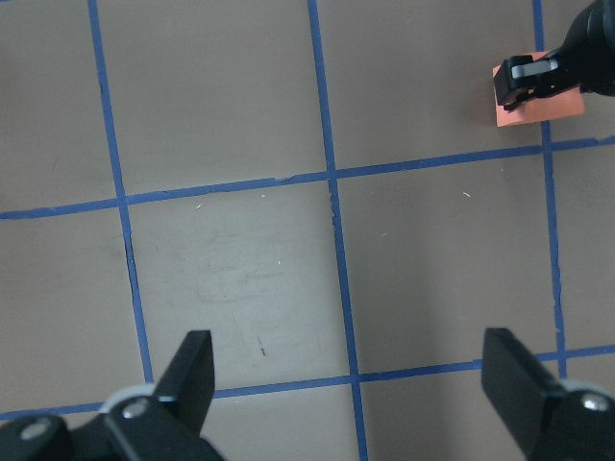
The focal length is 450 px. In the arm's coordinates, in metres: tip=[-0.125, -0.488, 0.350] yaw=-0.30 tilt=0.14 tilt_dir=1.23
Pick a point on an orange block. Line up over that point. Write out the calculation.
Orange block: pixel (564, 105)
Spot straight below the gripper: (331, 242)
Offset right in the picture ≈ 0.225 m
Offset up in the picture ≈ 0.138 m
Picture right, in the arm's axes = (cos(yaw), sin(yaw)) = (cos(-0.30), sin(-0.30)) = (0.955, -0.296)
Picture up, in the arm's axes = (-sin(yaw), cos(yaw)) = (0.296, 0.955)
Move = offset right × picture right + offset up × picture up = 0.225 × (0.955, -0.296) + 0.138 × (0.296, 0.955) = (0.256, 0.065) m
New position = tip + move = (-0.125, -0.488) + (0.256, 0.065) = (0.131, -0.423) m
Length of the move = √(0.256² + 0.065²) = 0.264 m
Lined up already (within 0.02 m)? 0.264 ≥ 0.02, so no
